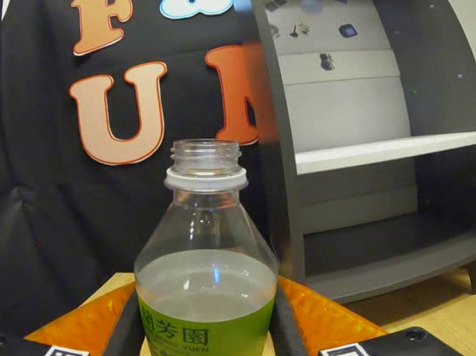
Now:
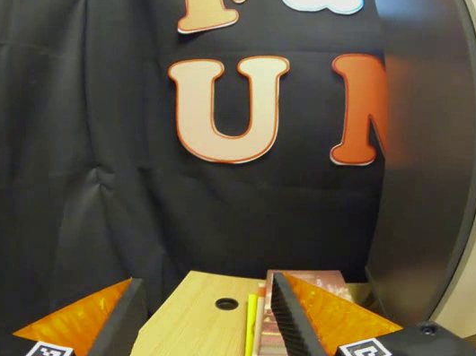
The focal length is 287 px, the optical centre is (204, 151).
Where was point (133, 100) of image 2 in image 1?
[42, 121]
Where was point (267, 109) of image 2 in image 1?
[152, 110]
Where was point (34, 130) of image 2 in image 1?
out of view
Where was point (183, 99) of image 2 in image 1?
[83, 113]
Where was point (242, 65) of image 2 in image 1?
[128, 75]
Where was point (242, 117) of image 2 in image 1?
[133, 120]
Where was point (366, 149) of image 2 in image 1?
[249, 129]
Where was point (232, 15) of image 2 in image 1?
[118, 33]
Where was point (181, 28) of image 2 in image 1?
[76, 51]
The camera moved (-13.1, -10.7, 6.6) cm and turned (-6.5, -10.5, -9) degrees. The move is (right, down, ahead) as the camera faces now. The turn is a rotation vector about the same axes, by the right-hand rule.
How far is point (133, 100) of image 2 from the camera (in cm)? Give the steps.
Match in image 1: (42, 121)
Lens distortion: too large to triangulate
Depth by eye ≈ 83.9 cm
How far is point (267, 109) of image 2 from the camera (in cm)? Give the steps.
Match in image 1: (152, 110)
Lens distortion: too large to triangulate
Depth by eye ≈ 70.7 cm
